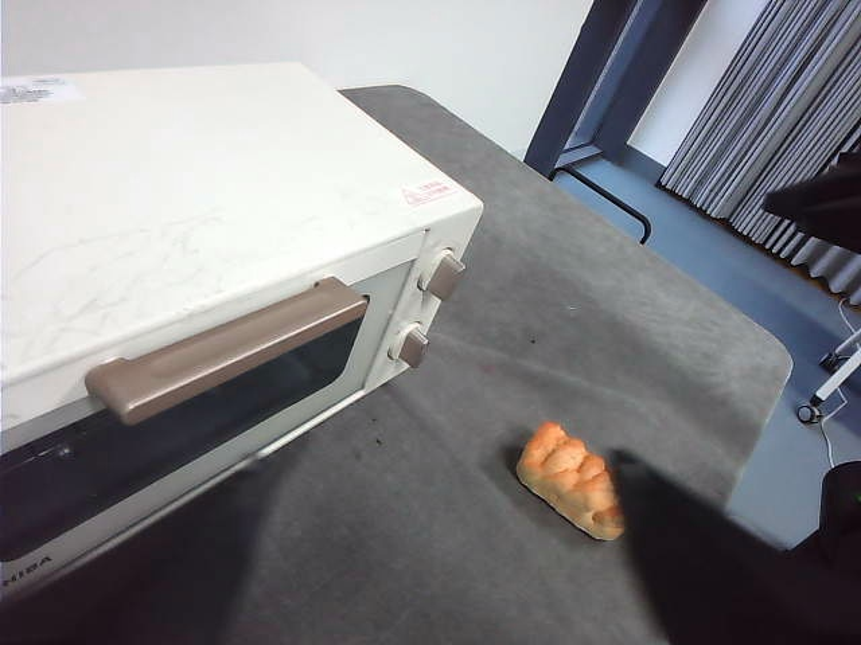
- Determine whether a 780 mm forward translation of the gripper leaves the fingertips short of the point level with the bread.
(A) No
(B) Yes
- (A) No
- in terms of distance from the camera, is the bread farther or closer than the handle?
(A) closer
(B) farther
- (B) farther
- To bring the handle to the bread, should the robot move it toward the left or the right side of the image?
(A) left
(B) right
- (B) right
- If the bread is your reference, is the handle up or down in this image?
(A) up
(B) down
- (A) up
